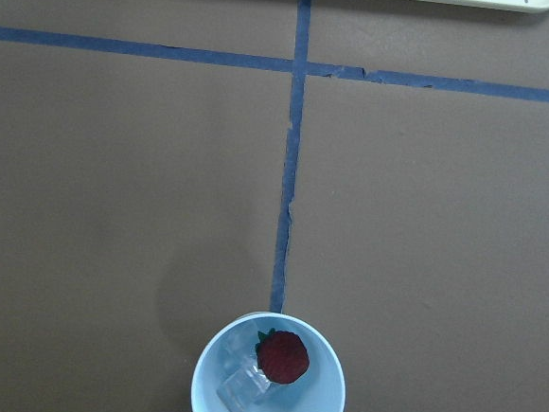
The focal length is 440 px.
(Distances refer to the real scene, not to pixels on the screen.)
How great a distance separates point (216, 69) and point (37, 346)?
0.228 meters

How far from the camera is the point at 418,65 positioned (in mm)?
331

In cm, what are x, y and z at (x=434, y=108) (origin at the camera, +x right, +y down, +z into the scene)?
(11.9, -7.2, 32.9)

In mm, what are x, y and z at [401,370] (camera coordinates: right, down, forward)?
(88, 114, 309)

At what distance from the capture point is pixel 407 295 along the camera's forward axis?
0.314 meters

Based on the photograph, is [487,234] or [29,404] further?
[487,234]

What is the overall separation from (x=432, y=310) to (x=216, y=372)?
0.156 metres

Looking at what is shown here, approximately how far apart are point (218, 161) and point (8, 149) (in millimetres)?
146

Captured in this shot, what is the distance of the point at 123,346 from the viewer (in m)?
0.297

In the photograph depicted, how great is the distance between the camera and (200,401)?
23.4cm

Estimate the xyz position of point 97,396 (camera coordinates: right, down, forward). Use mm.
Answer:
(-118, 127, 293)

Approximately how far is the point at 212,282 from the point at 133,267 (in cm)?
5.5

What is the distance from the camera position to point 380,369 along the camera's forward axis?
308 mm

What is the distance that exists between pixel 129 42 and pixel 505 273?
0.319m

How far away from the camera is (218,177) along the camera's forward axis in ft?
1.025

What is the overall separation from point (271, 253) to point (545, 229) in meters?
0.202

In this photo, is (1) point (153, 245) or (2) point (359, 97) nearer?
(1) point (153, 245)

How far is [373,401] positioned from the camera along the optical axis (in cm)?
30.5

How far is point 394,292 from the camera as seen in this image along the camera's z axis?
0.314 metres

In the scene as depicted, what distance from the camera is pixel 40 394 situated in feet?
0.952
